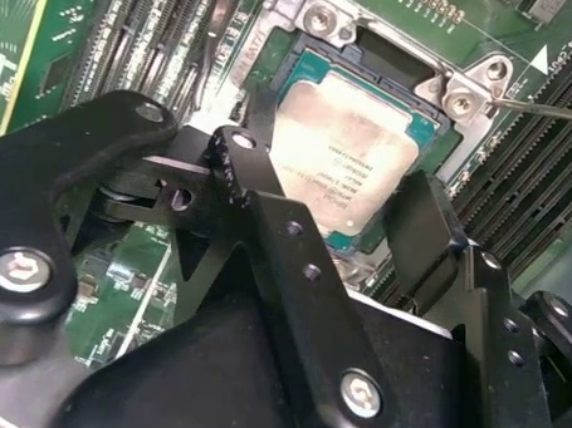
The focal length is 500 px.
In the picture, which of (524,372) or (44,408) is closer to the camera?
(44,408)

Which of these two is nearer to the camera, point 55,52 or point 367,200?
point 55,52

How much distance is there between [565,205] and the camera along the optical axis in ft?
0.523

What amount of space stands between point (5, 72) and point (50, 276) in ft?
0.366

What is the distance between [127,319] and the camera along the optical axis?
7.81 inches

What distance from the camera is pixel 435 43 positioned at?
0.135m

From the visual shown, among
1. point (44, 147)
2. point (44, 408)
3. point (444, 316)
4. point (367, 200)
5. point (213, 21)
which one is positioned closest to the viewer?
point (44, 408)

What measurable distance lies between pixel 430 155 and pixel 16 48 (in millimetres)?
126

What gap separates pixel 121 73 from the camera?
142 millimetres

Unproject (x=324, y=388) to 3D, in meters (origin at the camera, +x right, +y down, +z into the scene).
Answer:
(0.005, 0.021, 0.061)

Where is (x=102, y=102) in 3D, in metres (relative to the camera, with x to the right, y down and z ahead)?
(-0.037, -0.023, 0.100)

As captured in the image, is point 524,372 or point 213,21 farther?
point 213,21

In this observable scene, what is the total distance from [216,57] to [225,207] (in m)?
0.058

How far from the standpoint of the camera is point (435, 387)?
0.079 metres

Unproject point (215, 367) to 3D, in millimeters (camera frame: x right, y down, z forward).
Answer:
(-9, 20, 65)

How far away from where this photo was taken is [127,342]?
205 millimetres

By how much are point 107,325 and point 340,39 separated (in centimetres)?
14.2

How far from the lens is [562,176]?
15.3cm

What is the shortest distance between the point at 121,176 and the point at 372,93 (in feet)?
0.250

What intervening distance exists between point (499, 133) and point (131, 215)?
11.0cm

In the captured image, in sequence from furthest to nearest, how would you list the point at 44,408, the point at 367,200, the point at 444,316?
the point at 367,200
the point at 444,316
the point at 44,408

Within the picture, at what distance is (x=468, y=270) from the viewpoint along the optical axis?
4.35 inches

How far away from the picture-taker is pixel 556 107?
0.134 metres
